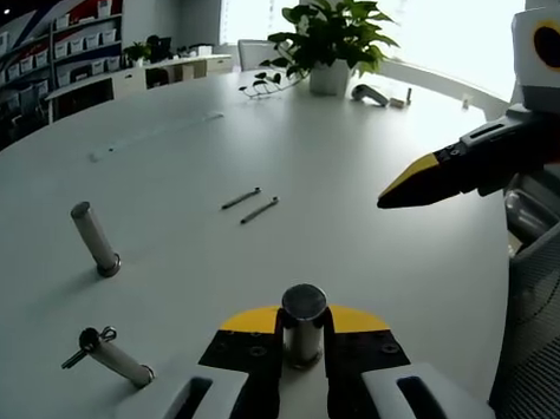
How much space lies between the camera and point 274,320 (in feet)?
0.319

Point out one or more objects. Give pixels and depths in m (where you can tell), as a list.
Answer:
- white table (411,264): 0.202 m
- held metal pin (304,325): 0.102 m
- cotter pin (88,345)
- fitted metal pin (114,355): 0.085 m
- bare metal pin (95,239): 0.156 m

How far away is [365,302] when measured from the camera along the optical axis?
0.569ft

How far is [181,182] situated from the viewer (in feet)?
0.962

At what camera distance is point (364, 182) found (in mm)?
311

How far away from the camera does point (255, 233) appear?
231 millimetres

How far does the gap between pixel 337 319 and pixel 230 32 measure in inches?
169.44

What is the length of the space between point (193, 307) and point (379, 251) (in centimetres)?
16.7

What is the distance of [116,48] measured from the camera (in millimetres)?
3208

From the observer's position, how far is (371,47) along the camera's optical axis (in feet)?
2.159

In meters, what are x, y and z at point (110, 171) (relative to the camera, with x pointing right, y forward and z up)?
(-0.258, 0.312, 0.053)

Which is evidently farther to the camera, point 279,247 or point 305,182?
point 305,182

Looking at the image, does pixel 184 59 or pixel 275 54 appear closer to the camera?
pixel 275 54

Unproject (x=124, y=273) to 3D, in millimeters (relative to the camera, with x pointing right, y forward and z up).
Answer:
(-135, 181, -56)

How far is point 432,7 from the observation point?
1.333 m

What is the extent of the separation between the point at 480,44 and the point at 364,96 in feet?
5.817

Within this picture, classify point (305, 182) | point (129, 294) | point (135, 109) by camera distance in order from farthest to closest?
point (135, 109), point (305, 182), point (129, 294)

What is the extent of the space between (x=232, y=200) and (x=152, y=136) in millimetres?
271
